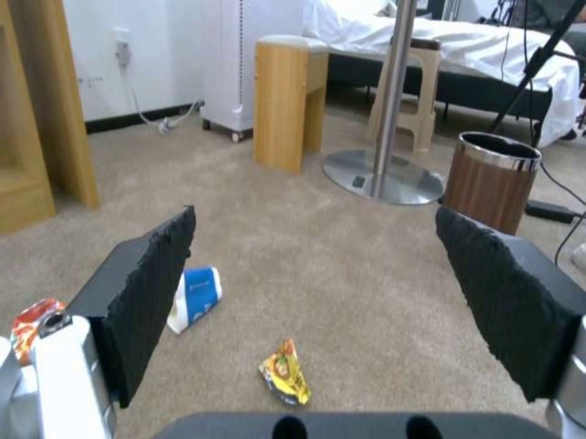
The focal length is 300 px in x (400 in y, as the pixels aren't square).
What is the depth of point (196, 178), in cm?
119.7
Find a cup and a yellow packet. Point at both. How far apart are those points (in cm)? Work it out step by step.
Cup: pixel (195, 297), depth ~ 61.6 cm
Yellow packet: pixel (284, 374), depth ~ 52.9 cm
Offset across the image ~ 20.8 cm
Depth offset = 61.6 - 52.9 = 8.7 cm
Straight-line distance = sqrt(offset across the image**2 + depth offset**2) = sqrt(20.8**2 + 8.7**2) = 22.5 cm
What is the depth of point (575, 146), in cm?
228.3
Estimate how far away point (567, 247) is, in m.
1.02
